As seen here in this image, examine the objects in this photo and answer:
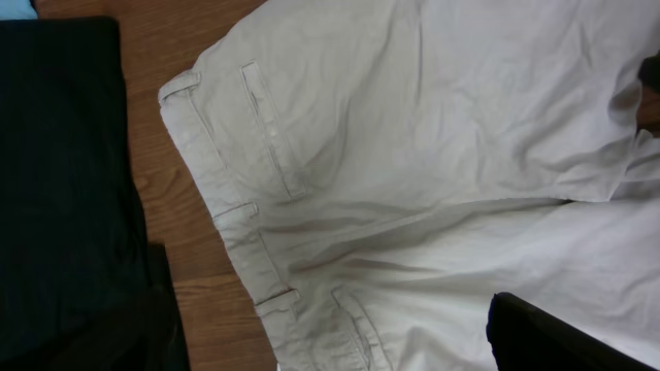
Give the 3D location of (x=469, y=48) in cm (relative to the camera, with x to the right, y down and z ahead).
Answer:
(13.6, -13.5, 32.7)

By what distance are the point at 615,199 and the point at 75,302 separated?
572 millimetres

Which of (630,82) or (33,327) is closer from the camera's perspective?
(630,82)

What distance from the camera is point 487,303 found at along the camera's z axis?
34.6 cm

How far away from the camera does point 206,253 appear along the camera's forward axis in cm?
36.9

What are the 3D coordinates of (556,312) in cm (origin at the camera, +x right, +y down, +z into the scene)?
(23.1, 13.0, 34.0)

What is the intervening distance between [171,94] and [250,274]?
0.699 ft

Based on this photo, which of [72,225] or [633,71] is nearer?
[633,71]

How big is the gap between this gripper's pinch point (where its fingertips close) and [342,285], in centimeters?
27.4

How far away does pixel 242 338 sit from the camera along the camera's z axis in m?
0.374

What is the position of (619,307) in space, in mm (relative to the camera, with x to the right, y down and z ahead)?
(290, 122, 334)

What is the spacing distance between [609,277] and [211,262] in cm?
41.4

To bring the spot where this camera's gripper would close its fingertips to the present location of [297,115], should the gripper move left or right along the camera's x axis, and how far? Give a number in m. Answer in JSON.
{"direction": "left", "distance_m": 0.034}

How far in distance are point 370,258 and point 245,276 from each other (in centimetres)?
13.8

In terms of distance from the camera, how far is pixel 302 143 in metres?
0.350

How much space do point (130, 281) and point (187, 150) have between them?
15.4cm

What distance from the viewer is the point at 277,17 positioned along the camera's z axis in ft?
1.121

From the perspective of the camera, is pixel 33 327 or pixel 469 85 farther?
pixel 33 327

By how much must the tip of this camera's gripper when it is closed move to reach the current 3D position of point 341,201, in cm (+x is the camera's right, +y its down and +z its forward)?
(1.2, -1.8, 25.6)

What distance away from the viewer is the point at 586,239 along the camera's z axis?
1.088ft

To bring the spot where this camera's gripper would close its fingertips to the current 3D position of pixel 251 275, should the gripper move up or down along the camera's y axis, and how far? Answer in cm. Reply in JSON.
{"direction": "down", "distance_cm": 6.4}

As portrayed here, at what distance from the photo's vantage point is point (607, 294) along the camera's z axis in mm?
334

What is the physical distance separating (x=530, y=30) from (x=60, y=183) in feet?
1.675

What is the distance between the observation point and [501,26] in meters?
0.322

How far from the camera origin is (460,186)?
0.339 m
